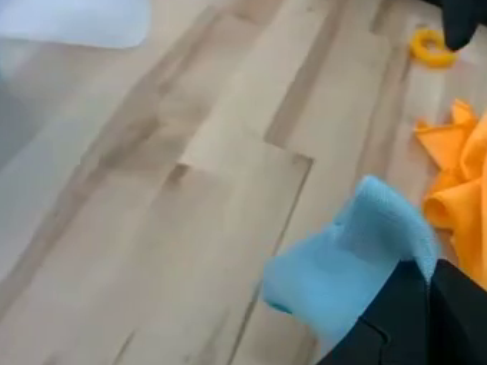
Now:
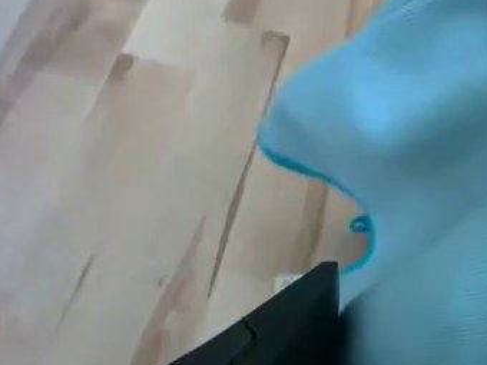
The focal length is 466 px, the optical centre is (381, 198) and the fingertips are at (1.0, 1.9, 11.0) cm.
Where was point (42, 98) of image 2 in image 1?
[110, 195]
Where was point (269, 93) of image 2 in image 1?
[293, 206]
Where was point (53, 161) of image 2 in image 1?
[113, 249]
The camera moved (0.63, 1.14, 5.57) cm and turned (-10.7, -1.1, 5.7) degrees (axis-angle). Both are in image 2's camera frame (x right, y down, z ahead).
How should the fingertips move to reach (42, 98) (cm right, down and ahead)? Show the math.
Same point in image 1: (110, 195)
Lens distortion: small
Corrected for the turn = (110, 195) rotated by (10.7, 1.1, -5.7) degrees = (115, 134)
Disparity in x = 115 - 42 = 73 px
Pixels from centre = 115 - 381 = -266 px
Depth = (focal length * move right - pixels from centre * move ahead) / disparity = (466 * 0.63 - (-266) * 5.57) / 73 = (293.58 - (-1481.62)) / 73 = 1775.2 / 73 = 24.3 cm
Right of the camera ≈ -18.0 cm
Down from the camera ≈ -5.3 cm
From the fingertips = (right, down, depth) - fingertips = (-18.0, -5.3, 24.3) - (1.0, 1.9, 11.0) = (-19.0, -7.2, 13.3) cm
Would closing now pinch that exact spot? no
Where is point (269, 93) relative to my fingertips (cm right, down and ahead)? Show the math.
Same point in image 1: (293, 206)
Lens distortion: small
Corrected for the turn = (293, 206) rotated by (10.7, 1.1, -5.7) degrees = (298, 127)
Disparity in y = 127 - 93 = 34 px
Pixels from centre = 127 - 198 = -71 px
Depth = (focal length * move down - pixels from centre * move ahead) / disparity = (466 * 1.14 - (-71) * 5.57) / 34 = (531.24 - (-395.47)) / 34 = 926.71 / 34 = 27.3 cm
Right of the camera = (x - centre x) * depth / focal length = (269 - 381) * 27.3 / 466 = -6.6 cm
Down from the camera = (y - centre y) * depth / focal length = (93 - 198) * 27.3 / 466 = -6.2 cm
From the fingertips = (right, down, depth) - fingertips = (-6.6, -6.2, 27.3) - (1.0, 1.9, 11.0) = (-7.6, -8.1, 16.3) cm
Would closing now pinch that exact spot? no
